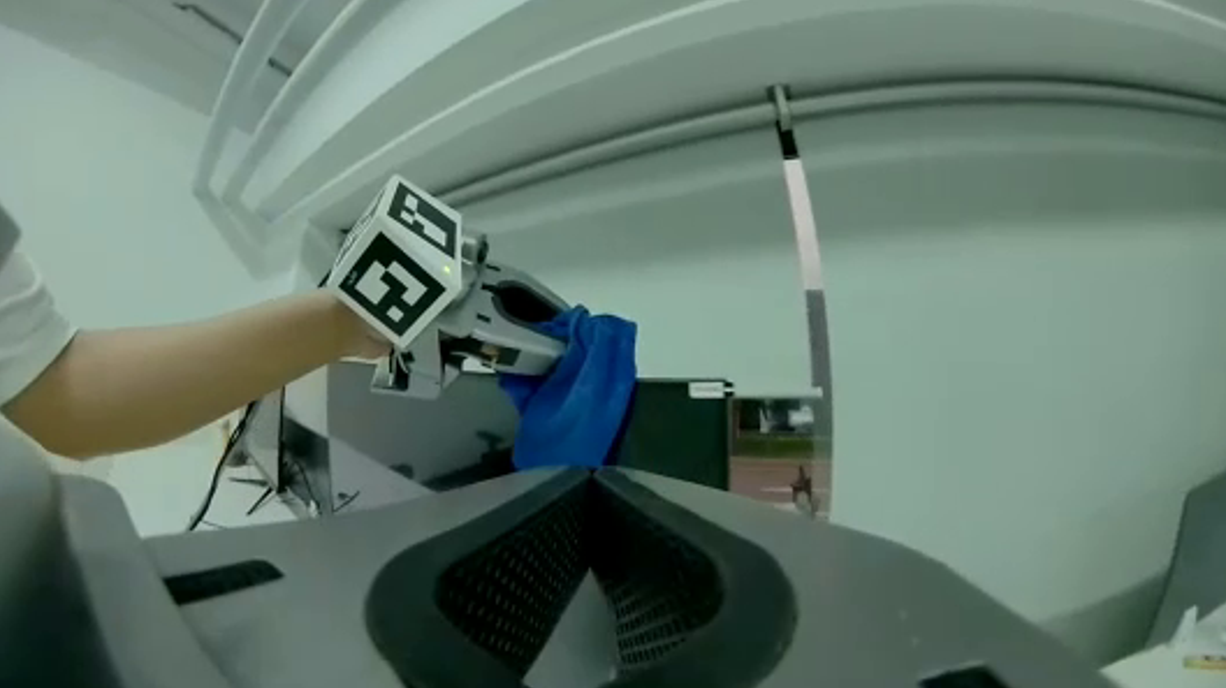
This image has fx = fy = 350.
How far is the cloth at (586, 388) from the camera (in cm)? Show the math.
True span ≈ 10.8 cm
Edge pixels: (501, 388), (636, 388)
Span in the image = 636 − 501 = 135 px
Depth = focal length × true span ÷ span in the image = 350 × 10.8 ÷ 135 = 28.0 cm
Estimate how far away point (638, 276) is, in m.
0.77
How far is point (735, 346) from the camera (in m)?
0.64
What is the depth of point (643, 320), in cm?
74.1
